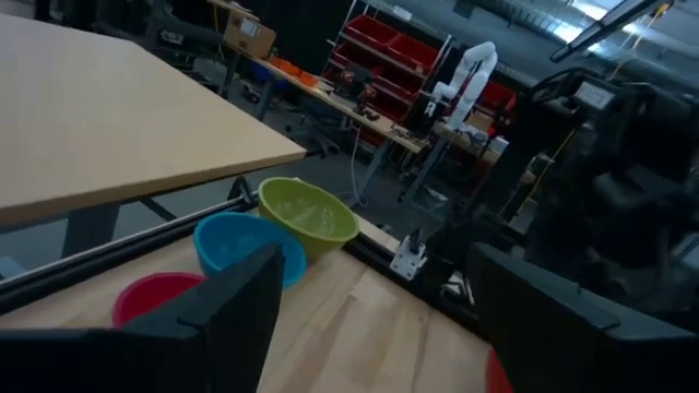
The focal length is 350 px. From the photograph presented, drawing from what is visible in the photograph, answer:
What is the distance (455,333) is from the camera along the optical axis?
0.637 meters

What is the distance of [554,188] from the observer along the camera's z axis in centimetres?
37.9

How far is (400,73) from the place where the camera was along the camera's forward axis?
146.97 inches

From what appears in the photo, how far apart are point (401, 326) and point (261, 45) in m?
2.724

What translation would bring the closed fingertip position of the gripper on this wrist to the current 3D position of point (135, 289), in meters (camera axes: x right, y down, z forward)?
(-0.228, 0.072, 0.244)

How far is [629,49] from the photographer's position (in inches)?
152.97

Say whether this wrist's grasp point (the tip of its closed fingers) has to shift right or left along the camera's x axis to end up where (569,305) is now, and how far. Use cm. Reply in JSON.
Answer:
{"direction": "right", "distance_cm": 3.2}

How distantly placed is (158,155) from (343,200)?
243.5cm

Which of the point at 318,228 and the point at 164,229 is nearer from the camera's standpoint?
the point at 164,229

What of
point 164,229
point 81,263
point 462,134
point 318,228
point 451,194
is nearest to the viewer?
point 81,263

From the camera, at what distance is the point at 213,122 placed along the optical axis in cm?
87.1

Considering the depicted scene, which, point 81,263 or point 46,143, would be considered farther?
point 46,143

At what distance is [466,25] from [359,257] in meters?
4.653

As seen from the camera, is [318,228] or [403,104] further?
[403,104]

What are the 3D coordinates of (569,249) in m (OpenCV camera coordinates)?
(0.218, 0.050, 0.352)

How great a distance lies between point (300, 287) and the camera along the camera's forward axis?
55.2cm

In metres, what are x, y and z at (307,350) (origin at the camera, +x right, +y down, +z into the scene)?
(-0.057, 0.193, 0.450)

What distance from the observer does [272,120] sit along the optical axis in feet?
12.135

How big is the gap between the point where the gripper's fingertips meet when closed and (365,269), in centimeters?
59.0

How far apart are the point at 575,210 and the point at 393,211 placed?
118.36 inches

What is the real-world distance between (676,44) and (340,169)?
362.4 centimetres

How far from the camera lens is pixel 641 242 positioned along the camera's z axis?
0.957 feet

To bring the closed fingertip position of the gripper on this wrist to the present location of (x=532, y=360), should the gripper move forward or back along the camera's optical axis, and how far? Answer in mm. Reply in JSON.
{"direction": "back", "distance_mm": 32}

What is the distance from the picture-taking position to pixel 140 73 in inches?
36.97

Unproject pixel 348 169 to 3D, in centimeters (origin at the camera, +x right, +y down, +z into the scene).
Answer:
(-3.4, -32.2, 380.9)

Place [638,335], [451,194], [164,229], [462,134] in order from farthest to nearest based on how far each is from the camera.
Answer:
[451,194] → [462,134] → [164,229] → [638,335]

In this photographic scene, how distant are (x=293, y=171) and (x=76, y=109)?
97.28 inches
